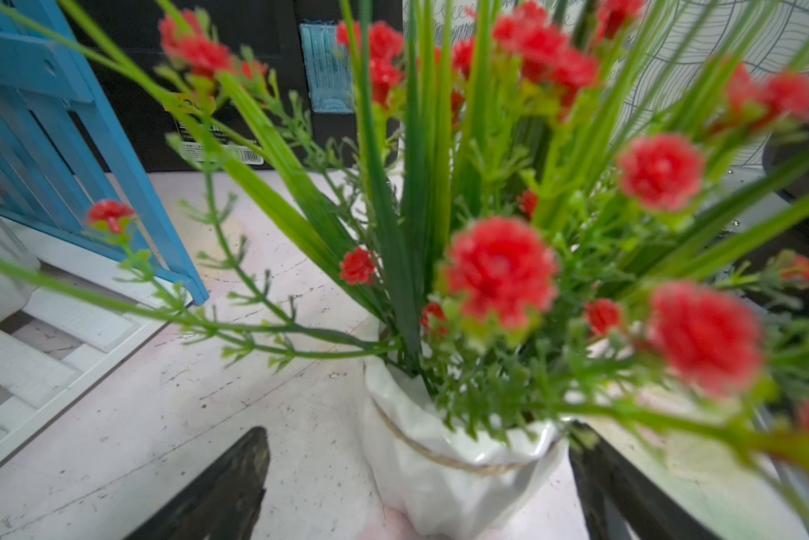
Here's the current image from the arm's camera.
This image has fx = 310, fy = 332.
### In the wrist camera, up or down from the end effector centerline, how far is the white ribbed pot seen at (454, 468)?
0.007 m down

### Is the white ribbed pot seen at (454, 468) left or right of the robot hand?
A) right
B) left
A

### Camera-to-white ribbed pot seen at (454, 468) range?
A) 0.096 m
B) 0.210 m
A

